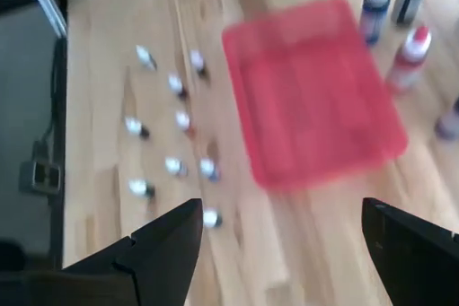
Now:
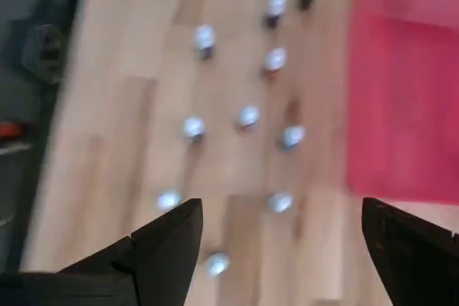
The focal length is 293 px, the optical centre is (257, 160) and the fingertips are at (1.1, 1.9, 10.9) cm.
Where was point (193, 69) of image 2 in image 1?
[139, 148]
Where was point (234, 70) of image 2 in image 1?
[166, 137]
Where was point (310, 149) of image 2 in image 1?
[232, 172]
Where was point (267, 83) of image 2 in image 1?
[190, 137]
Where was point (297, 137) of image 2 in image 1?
[221, 167]
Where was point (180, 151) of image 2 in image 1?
[143, 207]
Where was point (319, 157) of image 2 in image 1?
[241, 175]
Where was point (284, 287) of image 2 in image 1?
[240, 285]
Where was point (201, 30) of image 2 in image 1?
[129, 123]
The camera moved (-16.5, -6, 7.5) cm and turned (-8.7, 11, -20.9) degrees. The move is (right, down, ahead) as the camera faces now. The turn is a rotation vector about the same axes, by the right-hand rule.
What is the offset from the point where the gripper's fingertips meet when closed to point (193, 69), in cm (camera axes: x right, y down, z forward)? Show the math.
In image 1: (139, 148)
Lens distortion: small
Without the rotation = (139, 148) rotated by (8.7, -11, 20.9) degrees = (86, 42)
Parallax in x = 86 - 193 = -107 px
Pixels from centre = 86 - 257 = -171 px
Depth = (focal length * move right - pixels from centre * move ahead) / parallax = (293 * (-16.5) - (-171) * 7.5) / (-107) = (-4834.5 - (-1282.5)) / (-107) = -3552 / (-107) = 33.2 cm
Right of the camera = (x - centre x) * depth / focal length = (193 - 257) * 33.2 / 293 = -7.3 cm
Down from the camera = (y - centre y) * depth / focal length = (69 - 160) * 33.2 / 293 = -10.3 cm
Offset = (right, down, depth) - fingertips = (-7.3, -10.3, 33.2) - (1.1, 1.9, 10.9) = (-8.4, -12.2, 22.3) cm
Would closing now pinch that exact spot? no
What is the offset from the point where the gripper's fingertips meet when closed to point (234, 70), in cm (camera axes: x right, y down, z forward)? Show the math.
In image 1: (166, 137)
Lens distortion: small
Without the rotation = (166, 137) rotated by (8.7, -11, 20.9) degrees = (121, 42)
Parallax in x = 121 - 234 = -113 px
Pixels from centre = 121 - 257 = -136 px
Depth = (focal length * move right - pixels from centre * move ahead) / parallax = (293 * (-16.5) - (-136) * 7.5) / (-113) = (-4834.5 - (-1020)) / (-113) = -3814.5 / (-113) = 33.8 cm
Right of the camera = (x - centre x) * depth / focal length = (234 - 257) * 33.8 / 293 = -2.7 cm
Down from the camera = (y - centre y) * depth / focal length = (70 - 160) * 33.8 / 293 = -10.4 cm
Offset = (right, down, depth) - fingertips = (-2.7, -10.4, 33.8) - (1.1, 1.9, 10.9) = (-3.8, -12.3, 22.9) cm
Would closing now pinch that exact spot? no
